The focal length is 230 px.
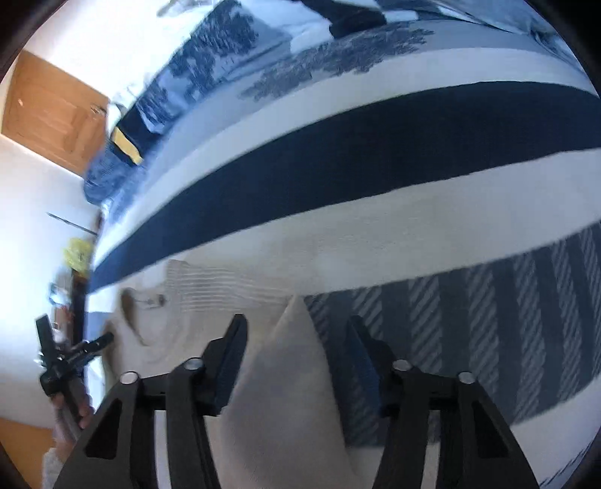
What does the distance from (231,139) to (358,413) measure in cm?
30.0

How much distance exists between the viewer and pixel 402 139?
137mm

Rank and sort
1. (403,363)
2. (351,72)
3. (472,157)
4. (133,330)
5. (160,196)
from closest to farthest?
(403,363) < (472,157) < (351,72) < (133,330) < (160,196)

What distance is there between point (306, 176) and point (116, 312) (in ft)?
1.091

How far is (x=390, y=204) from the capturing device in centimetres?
13.1

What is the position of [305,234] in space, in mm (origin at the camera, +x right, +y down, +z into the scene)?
(6, -16, 156)

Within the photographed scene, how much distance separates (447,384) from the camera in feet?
0.202

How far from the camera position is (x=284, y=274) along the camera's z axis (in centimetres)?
15.5

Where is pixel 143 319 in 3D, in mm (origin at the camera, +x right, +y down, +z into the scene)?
(-191, 75, 237)

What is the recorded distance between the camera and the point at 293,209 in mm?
168

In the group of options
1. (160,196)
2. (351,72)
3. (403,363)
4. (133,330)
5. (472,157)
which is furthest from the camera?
(160,196)

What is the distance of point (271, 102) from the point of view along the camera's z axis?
24.0 cm

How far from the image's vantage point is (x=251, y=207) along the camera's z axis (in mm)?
192

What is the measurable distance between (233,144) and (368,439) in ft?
0.998

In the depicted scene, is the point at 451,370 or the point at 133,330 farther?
the point at 133,330

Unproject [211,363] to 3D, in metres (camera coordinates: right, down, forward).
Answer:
(-0.032, 0.040, 0.078)

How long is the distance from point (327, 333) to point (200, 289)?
116mm

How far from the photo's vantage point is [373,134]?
151 mm

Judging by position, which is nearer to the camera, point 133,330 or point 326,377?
point 326,377

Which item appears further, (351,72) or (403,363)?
(351,72)

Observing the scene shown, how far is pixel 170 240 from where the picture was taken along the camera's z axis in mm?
255

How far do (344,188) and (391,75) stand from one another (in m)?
0.145

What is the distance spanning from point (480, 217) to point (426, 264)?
45 mm
